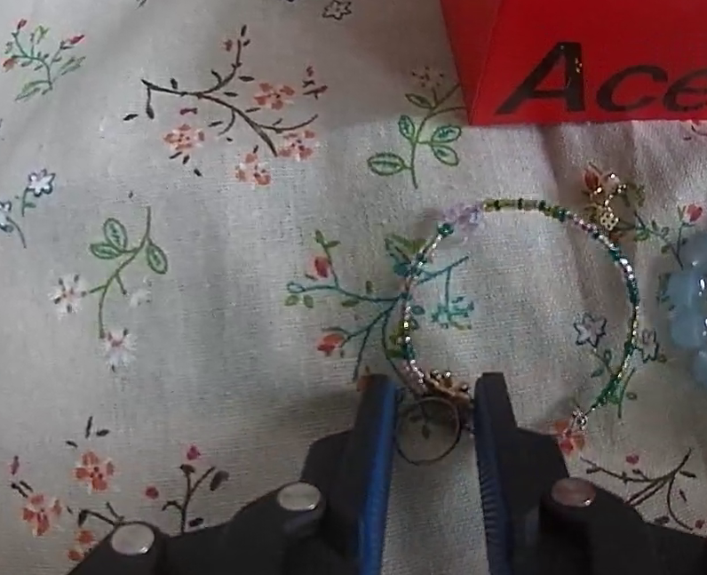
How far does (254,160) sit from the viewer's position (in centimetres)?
14.2

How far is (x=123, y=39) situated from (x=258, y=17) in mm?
47

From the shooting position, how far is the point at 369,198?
0.140 m

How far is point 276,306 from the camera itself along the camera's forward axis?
0.435 feet

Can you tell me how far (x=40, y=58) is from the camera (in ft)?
0.524

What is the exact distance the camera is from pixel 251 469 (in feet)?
0.395

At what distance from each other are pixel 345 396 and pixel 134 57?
121mm

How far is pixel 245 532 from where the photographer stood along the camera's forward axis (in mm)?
71

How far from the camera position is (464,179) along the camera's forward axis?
14.2cm

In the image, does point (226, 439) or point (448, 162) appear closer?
point (226, 439)

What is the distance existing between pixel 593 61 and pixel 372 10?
0.077 m

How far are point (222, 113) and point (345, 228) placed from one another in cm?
5.0

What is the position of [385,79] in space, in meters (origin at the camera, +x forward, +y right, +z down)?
(0.153, 0.008, -0.061)

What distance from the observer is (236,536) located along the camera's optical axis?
70mm

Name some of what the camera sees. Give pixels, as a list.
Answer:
- small ring [429,441]

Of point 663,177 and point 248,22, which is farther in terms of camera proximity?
point 248,22

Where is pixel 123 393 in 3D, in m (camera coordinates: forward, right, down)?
(0.125, -0.057, 0.026)
